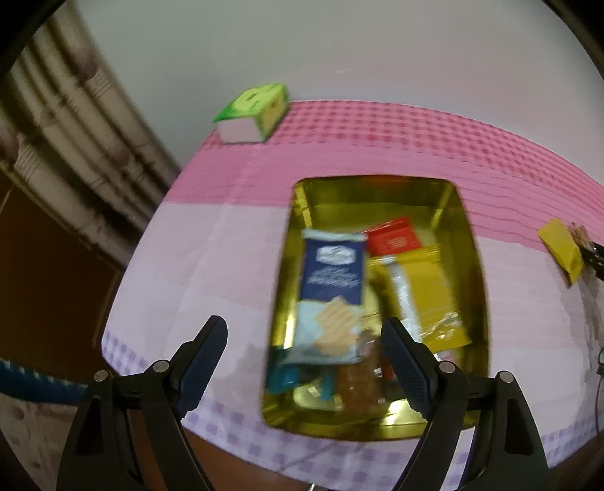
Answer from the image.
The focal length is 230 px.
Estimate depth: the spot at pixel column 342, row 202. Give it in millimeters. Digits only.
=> 261
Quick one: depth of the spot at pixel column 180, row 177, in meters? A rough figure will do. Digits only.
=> 0.37
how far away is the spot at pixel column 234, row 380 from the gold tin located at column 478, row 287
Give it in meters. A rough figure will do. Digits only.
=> 0.24
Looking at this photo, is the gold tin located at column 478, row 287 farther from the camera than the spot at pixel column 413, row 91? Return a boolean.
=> false
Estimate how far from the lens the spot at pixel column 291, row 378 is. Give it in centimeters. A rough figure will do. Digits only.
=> 17
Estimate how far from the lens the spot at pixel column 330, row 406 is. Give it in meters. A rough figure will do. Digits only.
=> 0.17
